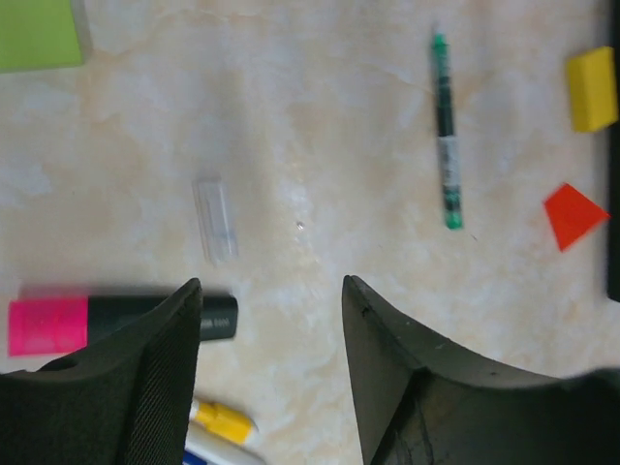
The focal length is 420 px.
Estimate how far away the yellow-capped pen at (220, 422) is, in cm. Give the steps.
Physical span ≈ 1.7 cm
Opposite edges: (216, 434), (228, 406)
Apparent span = √((228 − 216)² + (434 − 406)²) = 30 px
Depth = focal length × physical span / apparent span = 420 × 1.7 / 30 = 23.8 cm
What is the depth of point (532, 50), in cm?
26.7
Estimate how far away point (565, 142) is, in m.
0.292
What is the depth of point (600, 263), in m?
0.330
